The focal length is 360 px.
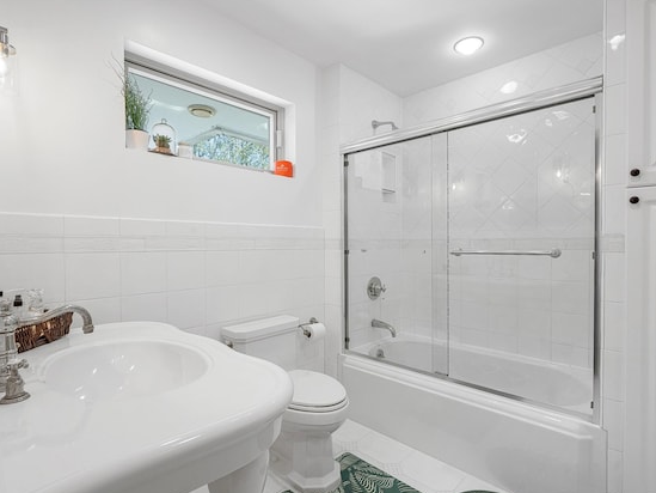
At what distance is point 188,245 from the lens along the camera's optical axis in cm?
174

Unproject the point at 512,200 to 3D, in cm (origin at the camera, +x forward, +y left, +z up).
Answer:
(204, -106, 27)

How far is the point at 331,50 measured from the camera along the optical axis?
2231 mm

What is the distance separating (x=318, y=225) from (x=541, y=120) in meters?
1.39

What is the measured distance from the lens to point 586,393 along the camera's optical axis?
1543 mm

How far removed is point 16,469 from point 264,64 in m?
2.11

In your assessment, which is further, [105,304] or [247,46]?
[247,46]

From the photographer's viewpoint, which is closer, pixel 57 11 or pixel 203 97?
pixel 57 11

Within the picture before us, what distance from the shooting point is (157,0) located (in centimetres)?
169

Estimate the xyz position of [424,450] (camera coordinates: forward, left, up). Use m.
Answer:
(1.83, -0.50, -1.04)

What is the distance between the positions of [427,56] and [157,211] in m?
1.88

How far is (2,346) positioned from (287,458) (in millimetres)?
1277

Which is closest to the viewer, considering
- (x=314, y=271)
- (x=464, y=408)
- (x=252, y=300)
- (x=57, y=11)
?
(x=57, y=11)

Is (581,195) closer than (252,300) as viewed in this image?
Yes

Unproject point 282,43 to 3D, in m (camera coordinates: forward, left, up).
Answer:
(2.16, 0.27, 1.21)

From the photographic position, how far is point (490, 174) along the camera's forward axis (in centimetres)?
204

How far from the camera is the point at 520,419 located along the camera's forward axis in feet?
4.96

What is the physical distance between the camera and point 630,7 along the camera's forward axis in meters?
1.22

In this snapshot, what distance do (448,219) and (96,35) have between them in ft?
6.19

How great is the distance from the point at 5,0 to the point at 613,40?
2158mm

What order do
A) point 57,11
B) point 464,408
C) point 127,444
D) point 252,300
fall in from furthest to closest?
1. point 252,300
2. point 464,408
3. point 57,11
4. point 127,444

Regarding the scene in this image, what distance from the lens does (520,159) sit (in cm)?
192

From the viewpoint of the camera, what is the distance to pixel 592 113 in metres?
1.41
